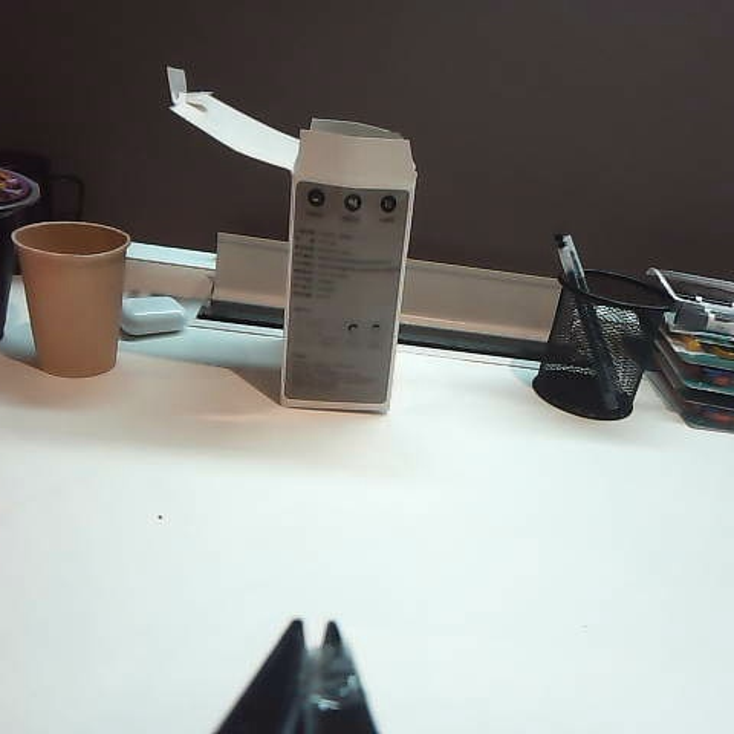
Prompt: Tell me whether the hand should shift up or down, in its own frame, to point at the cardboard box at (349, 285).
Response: down

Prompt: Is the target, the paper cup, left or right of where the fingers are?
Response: left

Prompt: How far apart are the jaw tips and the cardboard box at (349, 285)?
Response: approximately 37.5 cm

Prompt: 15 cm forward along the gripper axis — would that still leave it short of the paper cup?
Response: yes

